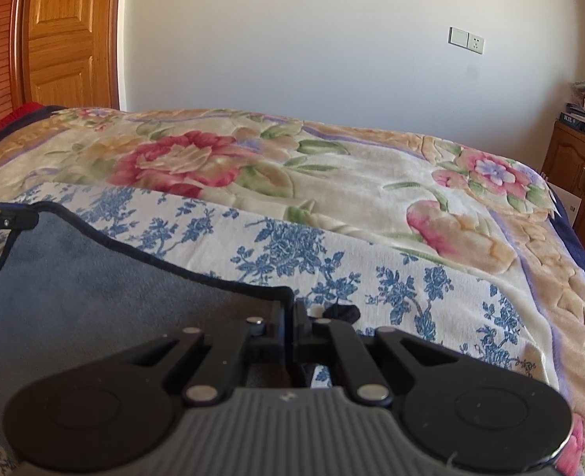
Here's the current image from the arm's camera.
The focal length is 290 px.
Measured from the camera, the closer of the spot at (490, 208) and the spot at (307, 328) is the spot at (307, 328).
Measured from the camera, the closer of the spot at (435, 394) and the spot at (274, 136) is the spot at (435, 394).
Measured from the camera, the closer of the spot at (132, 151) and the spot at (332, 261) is the spot at (332, 261).
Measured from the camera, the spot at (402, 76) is 43.5 inches away.
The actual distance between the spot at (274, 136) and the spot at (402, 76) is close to 36.3 inches.
